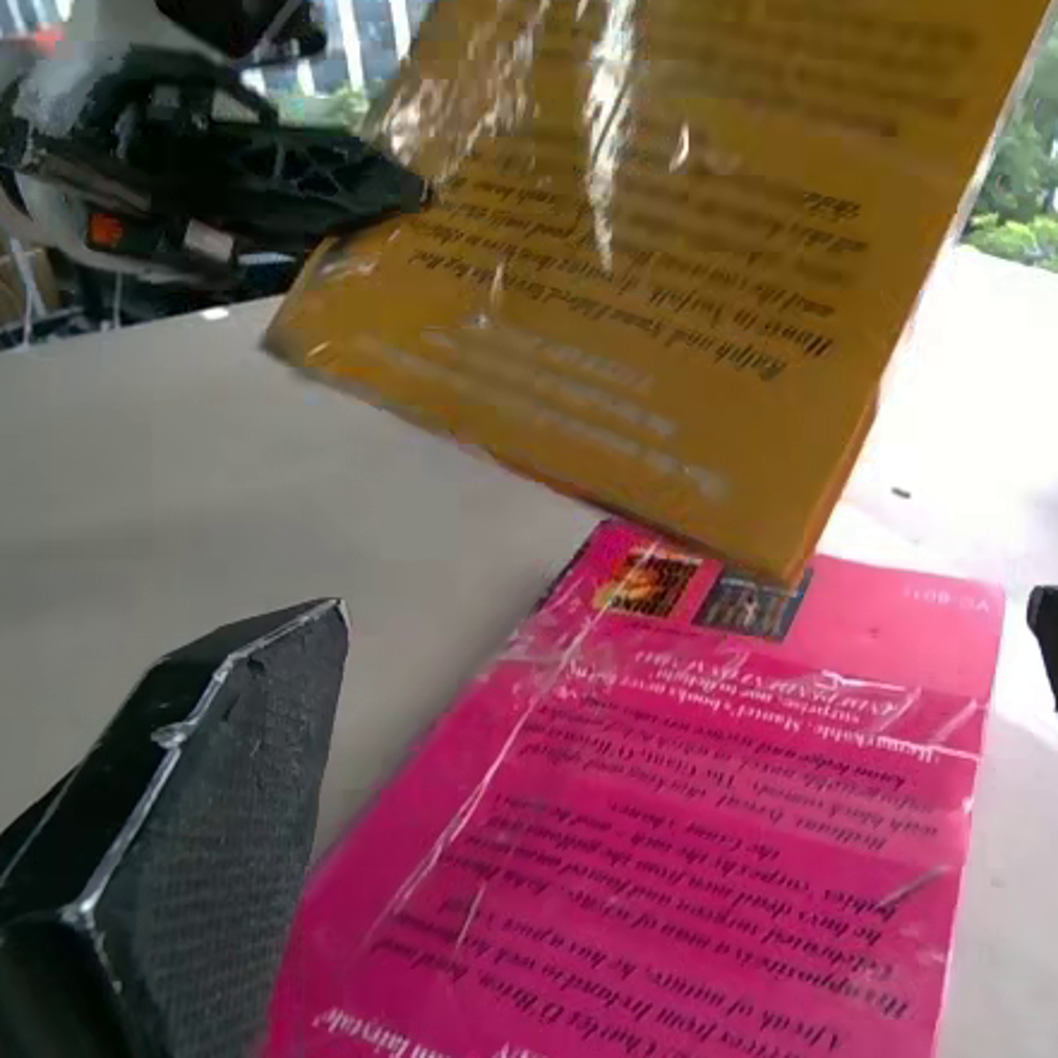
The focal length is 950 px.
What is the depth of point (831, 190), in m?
0.206
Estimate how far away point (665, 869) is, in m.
0.231
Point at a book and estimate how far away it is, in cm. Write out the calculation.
Pixel: (663, 869)
Opposite edges: (385, 793), (959, 883)
Size in the image = √((959 − 385)² + (883 − 793)²) = 581 px
Actual size ≈ 14.8 cm
Distance from the camera = focal length × actual size ÷ size in the image = 950 × 14.8 ÷ 581 = 24.2 cm
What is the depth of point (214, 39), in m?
0.276
